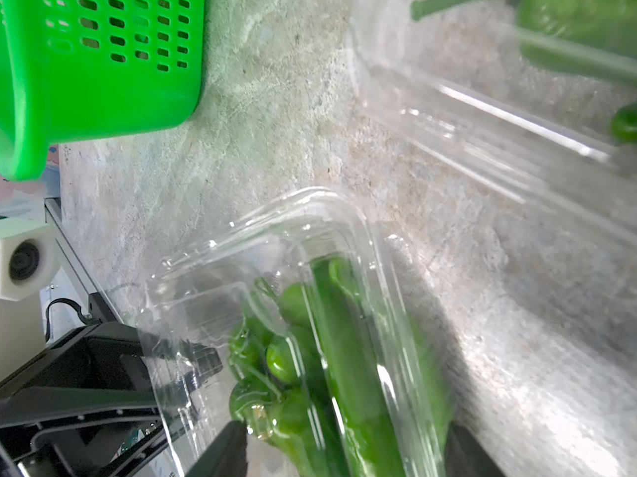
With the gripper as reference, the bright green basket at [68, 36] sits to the left.
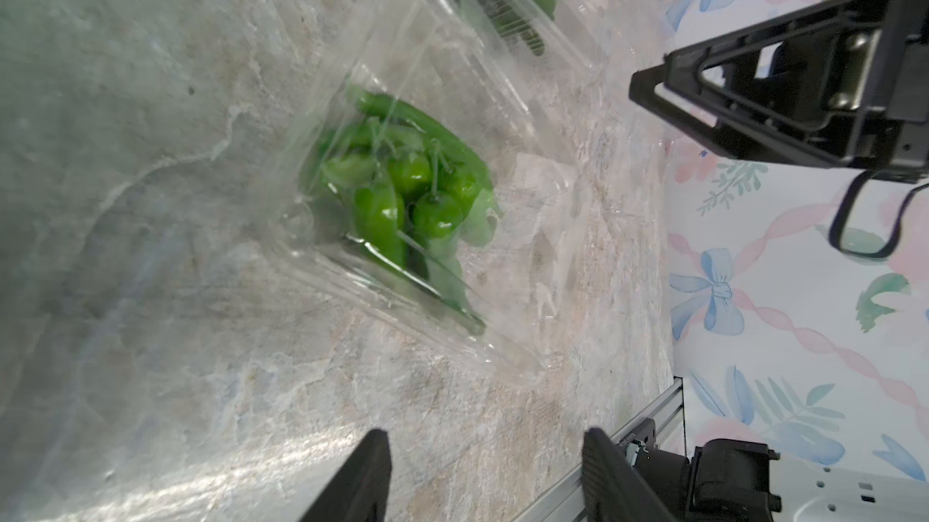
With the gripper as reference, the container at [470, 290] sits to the left.
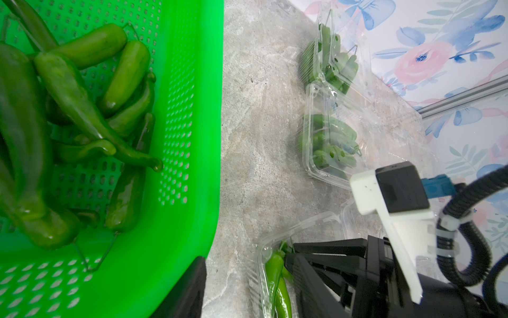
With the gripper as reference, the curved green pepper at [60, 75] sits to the left.
